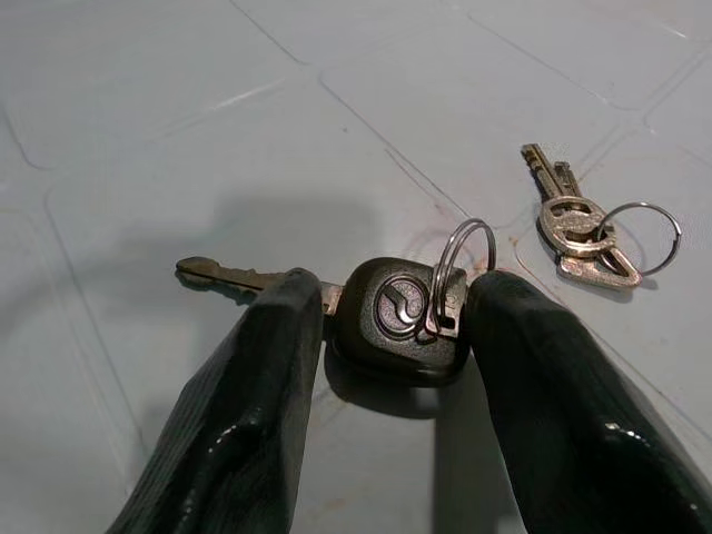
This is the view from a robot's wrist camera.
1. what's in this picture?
A black gripper is at a black-headed key on a pale surface, with a small ring of metal keys off to the right.
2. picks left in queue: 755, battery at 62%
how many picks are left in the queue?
755 picks
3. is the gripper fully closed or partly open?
partly open
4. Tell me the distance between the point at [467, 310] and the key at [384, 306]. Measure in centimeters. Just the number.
1.9
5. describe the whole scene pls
Two dark gripper fingers reach in from the bottom of the frame, on either side of a key with a black plastic head and a metal ring. To the right, a separate ring holds a few metal keys. Everything lies on a pale grey-white surface with thin lines across it.
